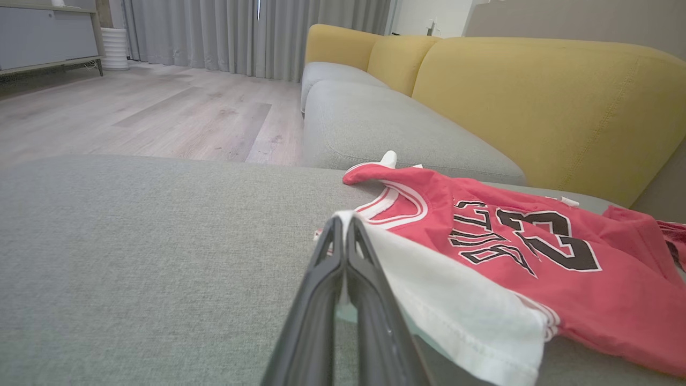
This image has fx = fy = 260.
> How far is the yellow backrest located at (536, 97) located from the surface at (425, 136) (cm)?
35.4 centimetres
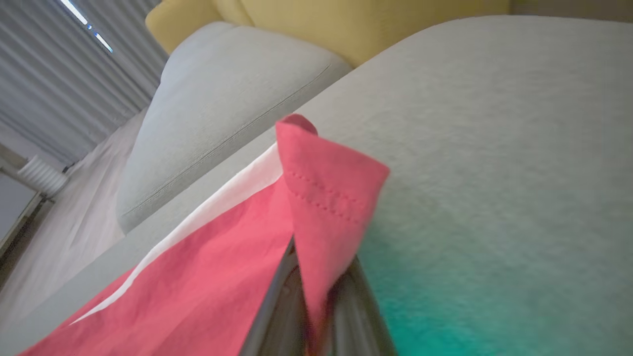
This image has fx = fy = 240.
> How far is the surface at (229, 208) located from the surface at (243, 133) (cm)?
32.3 centimetres
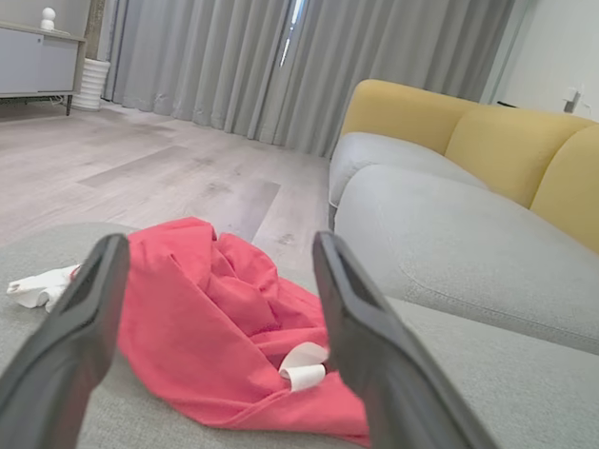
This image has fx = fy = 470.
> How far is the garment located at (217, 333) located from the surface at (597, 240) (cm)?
131.2 centimetres
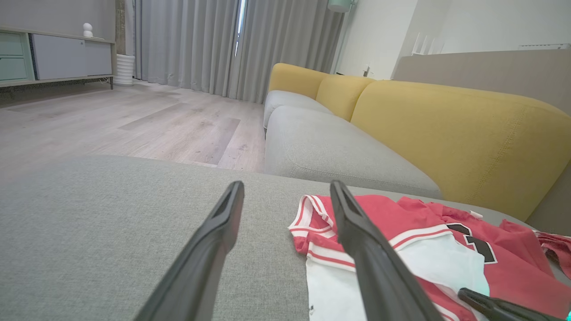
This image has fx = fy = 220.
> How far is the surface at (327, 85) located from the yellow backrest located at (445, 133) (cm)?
172.2 centimetres
